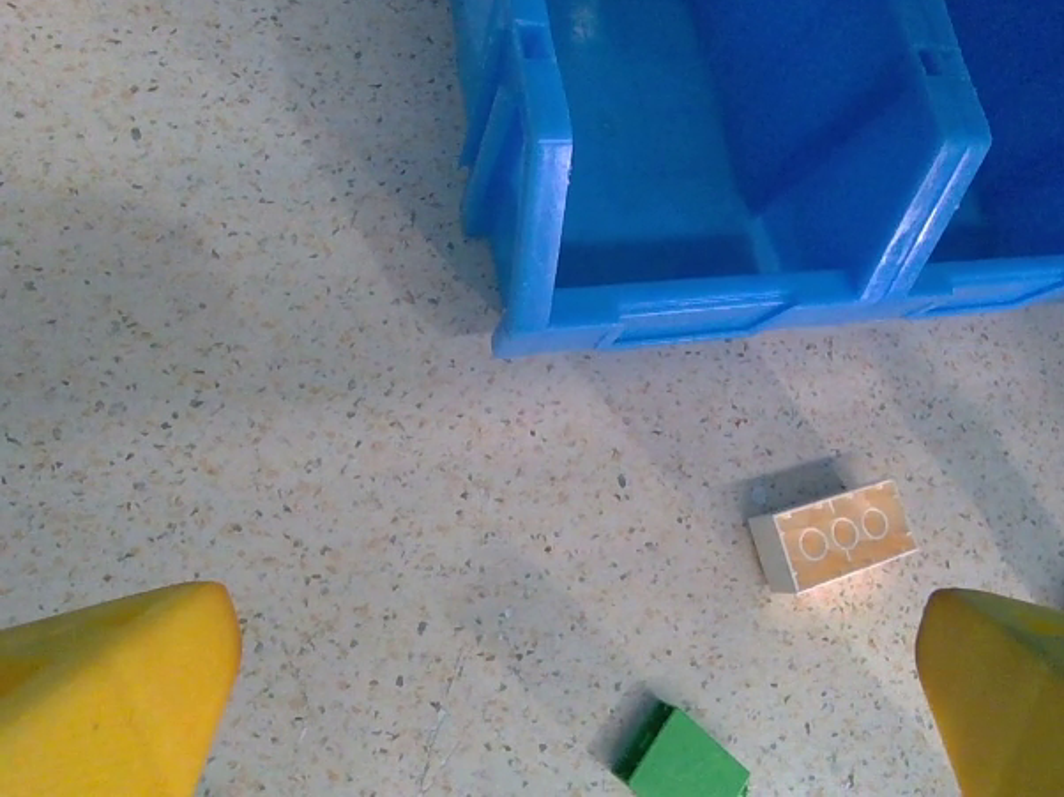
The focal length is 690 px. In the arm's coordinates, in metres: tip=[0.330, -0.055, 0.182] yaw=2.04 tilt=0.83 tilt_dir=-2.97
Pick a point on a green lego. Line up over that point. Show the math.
Green lego: at (681, 759)
Spot straight below the gripper: (431, 605)
Gap right in the picture ≈ 0.090 m
Gap up in the picture ≈ -0.052 m
Picture right, in the arm's axes = (cos(yaw), sin(yaw)) = (cos(2.04), sin(2.04)) = (-0.452, 0.892)
Picture up, in the arm's axes = (-sin(yaw), cos(yaw)) = (-0.892, -0.452)
Move = gap right × picture right + gap up × picture up = 0.090 × (-0.452, 0.892) + (-0.052) × (-0.892, -0.452) = (0.006, 0.104) m
Goal = tip + move = (0.330, -0.055) + (0.006, 0.104) = (0.336, 0.049) m
Length of the move = √(0.006² + 0.104²) = 0.104 m
Lined up to begin with (within 0.02 m)? 0.104 ≥ 0.02, so no
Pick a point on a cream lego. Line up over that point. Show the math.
Cream lego: at (835, 536)
Spot straight below the gripper: (431, 605)
Gap right in the picture ≈ 0.158 m
Gap up in the picture ≈ 0.027 m
Picture right, in the arm's axes = (cos(yaw), sin(yaw)) = (cos(2.04), sin(2.04)) = (-0.452, 0.892)
Picture up, in the arm's axes = (-sin(yaw), cos(yaw)) = (-0.892, -0.452)
Move = gap right × picture right + gap up × picture up = 0.158 × (-0.452, 0.892) + 0.027 × (-0.892, -0.452) = (-0.096, 0.129) m
Goal = tip + move = (0.330, -0.055) + (-0.096, 0.129) = (0.234, 0.074) m
Length of the move = √((-0.096)² + 0.129²) = 0.161 m
Lined up to begin with (within 0.02 m)? 0.161 ≥ 0.02, so no
